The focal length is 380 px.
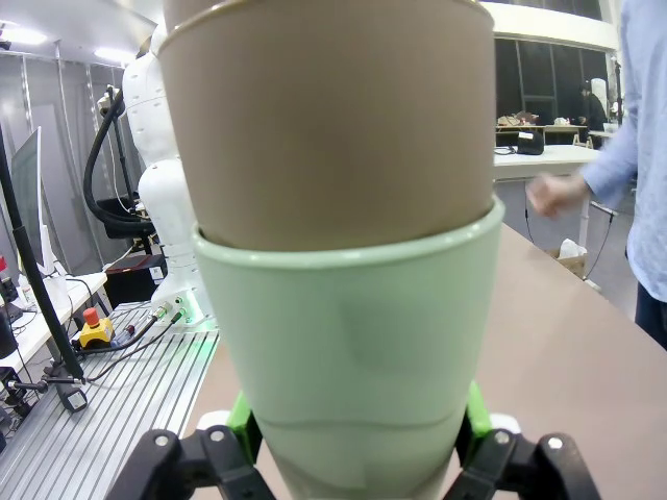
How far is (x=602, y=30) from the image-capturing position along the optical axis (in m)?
4.866

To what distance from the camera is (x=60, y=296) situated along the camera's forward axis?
2.681 feet

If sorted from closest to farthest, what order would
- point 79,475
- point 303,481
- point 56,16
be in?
1. point 303,481
2. point 79,475
3. point 56,16

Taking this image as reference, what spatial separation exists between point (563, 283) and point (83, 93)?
5.359 m

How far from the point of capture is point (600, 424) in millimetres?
279

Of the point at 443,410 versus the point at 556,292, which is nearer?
the point at 443,410

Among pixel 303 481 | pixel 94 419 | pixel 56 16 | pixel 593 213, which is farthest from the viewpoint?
pixel 593 213

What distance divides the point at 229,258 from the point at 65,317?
3.267 feet

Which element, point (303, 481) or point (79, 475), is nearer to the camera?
point (303, 481)

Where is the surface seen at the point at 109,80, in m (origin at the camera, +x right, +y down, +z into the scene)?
(-3.266, -2.662, 4.299)

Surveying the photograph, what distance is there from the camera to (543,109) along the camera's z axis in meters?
5.841

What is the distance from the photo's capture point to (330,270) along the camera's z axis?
6.5 cm

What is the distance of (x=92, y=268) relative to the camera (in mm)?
3929

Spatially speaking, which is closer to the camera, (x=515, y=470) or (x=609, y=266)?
(x=515, y=470)

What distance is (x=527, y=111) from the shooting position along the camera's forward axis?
5.871 metres

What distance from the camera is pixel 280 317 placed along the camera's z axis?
67 millimetres

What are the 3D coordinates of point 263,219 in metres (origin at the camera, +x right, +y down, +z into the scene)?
(-0.013, -0.008, 0.065)

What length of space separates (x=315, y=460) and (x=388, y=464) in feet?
0.064

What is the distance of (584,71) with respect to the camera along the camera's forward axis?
5.474 m

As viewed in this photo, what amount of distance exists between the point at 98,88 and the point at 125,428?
5268 mm

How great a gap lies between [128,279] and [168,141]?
171.0 centimetres

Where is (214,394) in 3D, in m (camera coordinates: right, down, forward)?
(-0.148, 0.163, 0.427)

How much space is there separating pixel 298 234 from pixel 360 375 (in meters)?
0.031
